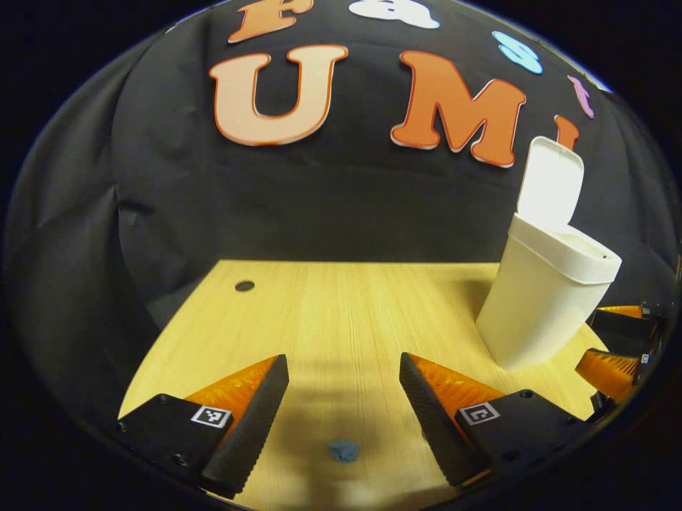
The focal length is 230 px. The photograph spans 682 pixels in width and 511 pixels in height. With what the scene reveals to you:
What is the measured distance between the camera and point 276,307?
0.407 metres

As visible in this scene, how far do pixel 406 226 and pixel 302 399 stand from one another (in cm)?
48.1

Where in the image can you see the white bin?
[544, 299]

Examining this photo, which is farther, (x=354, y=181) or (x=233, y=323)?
(x=354, y=181)

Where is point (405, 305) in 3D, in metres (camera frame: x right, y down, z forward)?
(0.124, 0.110, 0.417)

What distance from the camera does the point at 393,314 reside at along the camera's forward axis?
391 mm

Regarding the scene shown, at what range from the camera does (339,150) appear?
1.461 ft

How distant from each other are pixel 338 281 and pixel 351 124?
15.54 inches

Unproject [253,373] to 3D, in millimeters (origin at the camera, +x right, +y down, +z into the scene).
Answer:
(-51, 78, 109)

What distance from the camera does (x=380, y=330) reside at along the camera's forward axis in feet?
1.157

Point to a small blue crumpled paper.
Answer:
(344, 450)

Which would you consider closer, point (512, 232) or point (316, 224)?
point (512, 232)

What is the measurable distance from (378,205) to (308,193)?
0.165 metres

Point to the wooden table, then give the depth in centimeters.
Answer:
[327, 311], 40.1 centimeters

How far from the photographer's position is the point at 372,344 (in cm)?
32.3

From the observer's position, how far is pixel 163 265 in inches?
19.74

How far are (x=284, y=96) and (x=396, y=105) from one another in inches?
9.38

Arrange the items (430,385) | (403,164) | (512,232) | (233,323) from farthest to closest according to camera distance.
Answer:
(403,164)
(233,323)
(512,232)
(430,385)

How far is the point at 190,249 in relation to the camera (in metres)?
0.544

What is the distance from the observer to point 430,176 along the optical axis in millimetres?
475
